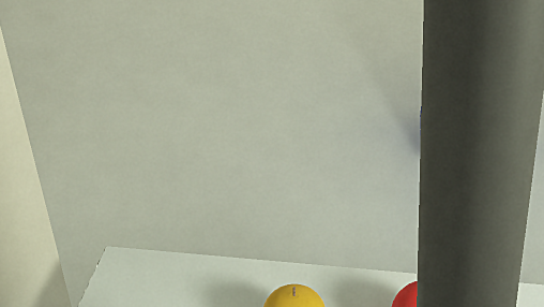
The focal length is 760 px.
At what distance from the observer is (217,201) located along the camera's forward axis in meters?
1.874

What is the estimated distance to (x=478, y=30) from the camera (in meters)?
0.292

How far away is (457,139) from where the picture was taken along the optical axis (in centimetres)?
32.3

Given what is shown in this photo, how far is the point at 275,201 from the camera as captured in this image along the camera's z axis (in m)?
1.870

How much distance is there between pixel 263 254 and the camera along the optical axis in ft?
5.632

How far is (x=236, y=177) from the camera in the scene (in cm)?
194.9

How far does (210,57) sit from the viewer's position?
246.3cm
